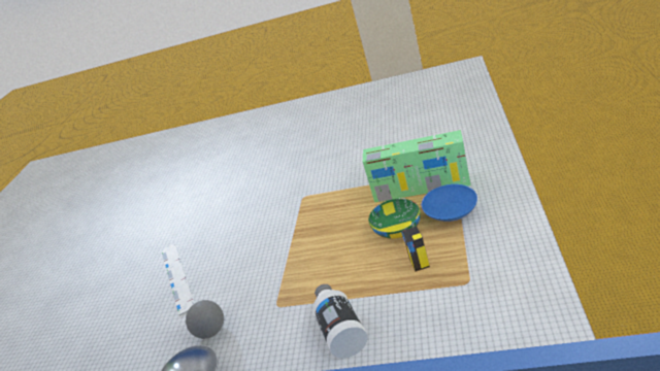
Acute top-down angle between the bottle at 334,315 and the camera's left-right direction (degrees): 71°
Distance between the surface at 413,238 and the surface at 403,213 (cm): 16.8 cm
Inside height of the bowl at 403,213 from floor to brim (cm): 3.0 cm
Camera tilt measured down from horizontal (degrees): 33°
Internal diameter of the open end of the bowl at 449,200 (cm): 10.1 cm
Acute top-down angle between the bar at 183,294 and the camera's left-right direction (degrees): 65°
